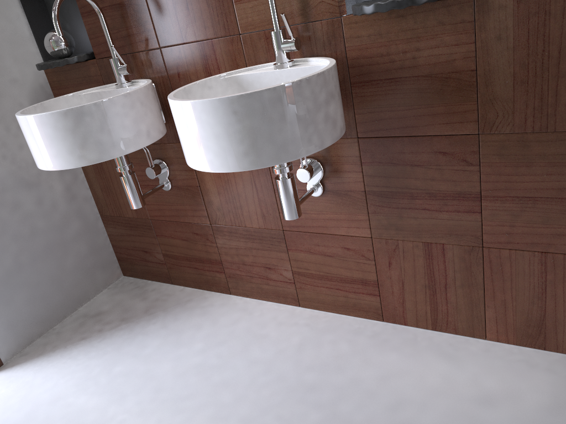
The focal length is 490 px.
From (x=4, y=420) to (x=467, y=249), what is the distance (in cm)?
150

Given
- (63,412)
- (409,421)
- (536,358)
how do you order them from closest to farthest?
(409,421), (536,358), (63,412)

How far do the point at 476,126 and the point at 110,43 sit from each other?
1.15m

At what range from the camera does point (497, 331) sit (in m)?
1.41

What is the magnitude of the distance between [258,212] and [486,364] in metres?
0.83

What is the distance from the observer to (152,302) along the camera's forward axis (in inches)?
79.1

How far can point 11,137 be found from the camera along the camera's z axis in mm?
1804

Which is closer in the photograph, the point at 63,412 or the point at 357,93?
the point at 357,93

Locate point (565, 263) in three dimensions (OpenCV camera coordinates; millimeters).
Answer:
(706, 128, 1227)

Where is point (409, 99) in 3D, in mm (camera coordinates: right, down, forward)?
(320, -285, 1236)

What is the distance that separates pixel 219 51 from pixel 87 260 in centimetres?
115

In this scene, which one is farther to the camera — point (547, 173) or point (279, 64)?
point (279, 64)

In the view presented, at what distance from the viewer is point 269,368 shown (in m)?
1.52

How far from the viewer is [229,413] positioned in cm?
139

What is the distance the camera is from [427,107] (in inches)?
48.2

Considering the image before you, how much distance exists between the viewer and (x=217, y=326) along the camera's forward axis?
1773 millimetres

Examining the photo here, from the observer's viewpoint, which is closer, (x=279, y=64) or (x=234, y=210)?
(x=279, y=64)

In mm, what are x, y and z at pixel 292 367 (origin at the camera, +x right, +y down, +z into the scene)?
(30, 479, 1502)

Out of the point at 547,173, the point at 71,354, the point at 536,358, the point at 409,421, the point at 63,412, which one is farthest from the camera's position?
the point at 71,354

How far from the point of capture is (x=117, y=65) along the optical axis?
1601mm

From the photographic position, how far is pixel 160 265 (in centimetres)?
209

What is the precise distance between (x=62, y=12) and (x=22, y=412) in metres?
1.43

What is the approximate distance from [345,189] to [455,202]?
1.03 ft
